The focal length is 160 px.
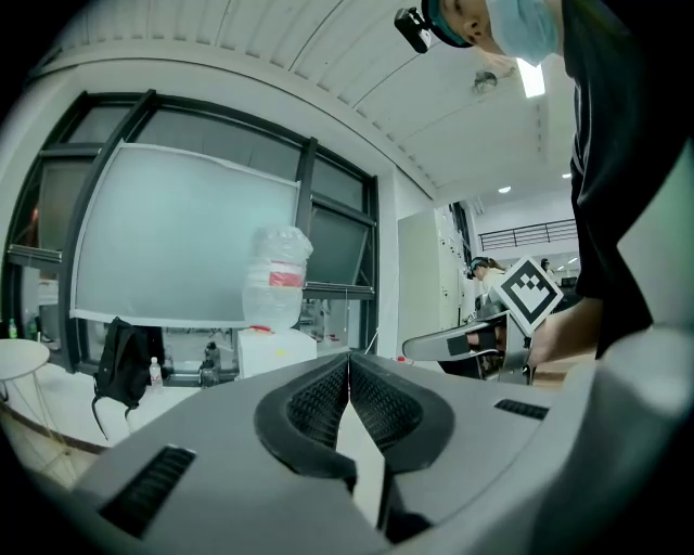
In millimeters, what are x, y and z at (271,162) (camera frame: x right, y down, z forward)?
(-752, -1131, 1347)

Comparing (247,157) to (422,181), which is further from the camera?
(422,181)

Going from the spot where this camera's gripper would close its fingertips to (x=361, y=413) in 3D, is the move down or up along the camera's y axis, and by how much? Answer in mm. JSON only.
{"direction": "down", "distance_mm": 36}

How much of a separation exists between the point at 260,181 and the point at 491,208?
28.979 feet

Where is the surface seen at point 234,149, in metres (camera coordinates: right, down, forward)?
(-1.044, -1.177, 1.108)

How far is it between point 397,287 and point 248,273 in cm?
141.5

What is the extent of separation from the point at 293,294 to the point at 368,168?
2.114 m

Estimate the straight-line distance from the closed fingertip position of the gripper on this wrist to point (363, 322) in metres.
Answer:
1.890

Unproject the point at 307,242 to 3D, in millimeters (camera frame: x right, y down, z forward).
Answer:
(-189, -158, 754)

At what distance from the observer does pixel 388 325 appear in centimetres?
168.4

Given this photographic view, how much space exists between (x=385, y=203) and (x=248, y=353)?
2.085 metres

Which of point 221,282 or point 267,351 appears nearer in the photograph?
point 267,351

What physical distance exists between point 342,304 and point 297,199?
1280mm

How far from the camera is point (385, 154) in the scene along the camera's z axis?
1.807 metres

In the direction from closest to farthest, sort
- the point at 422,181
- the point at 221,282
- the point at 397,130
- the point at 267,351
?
the point at 267,351
the point at 221,282
the point at 397,130
the point at 422,181

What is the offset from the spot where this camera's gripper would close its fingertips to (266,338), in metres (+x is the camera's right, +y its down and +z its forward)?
(-0.344, 0.209, 0.501)

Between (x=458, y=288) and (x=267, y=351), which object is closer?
(x=267, y=351)

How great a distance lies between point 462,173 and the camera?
7.248ft

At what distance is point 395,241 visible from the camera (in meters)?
1.787

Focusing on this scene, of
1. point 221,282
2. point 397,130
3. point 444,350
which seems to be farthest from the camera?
point 397,130

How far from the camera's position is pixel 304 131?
4.658 ft

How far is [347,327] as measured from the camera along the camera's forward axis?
6.831ft

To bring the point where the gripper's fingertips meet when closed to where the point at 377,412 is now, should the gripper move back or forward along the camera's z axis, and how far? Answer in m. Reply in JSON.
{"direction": "back", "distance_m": 0.035}

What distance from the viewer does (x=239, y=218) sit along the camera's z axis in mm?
1126

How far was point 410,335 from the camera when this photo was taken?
1.486m

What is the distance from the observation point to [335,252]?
167.8cm

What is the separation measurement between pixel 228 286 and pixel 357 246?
53.62 inches
